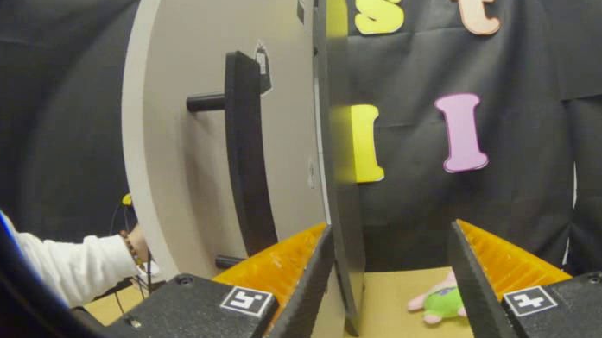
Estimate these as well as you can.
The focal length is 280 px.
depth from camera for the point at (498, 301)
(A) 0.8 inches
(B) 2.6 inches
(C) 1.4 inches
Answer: B
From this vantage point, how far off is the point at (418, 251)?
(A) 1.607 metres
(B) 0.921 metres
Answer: B
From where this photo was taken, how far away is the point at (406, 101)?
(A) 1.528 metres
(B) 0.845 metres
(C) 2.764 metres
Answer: B
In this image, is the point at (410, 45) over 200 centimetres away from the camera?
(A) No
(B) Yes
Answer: A
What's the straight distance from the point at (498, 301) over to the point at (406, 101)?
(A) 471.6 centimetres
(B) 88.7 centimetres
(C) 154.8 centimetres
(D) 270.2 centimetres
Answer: B
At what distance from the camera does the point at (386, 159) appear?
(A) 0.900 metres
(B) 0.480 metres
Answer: A
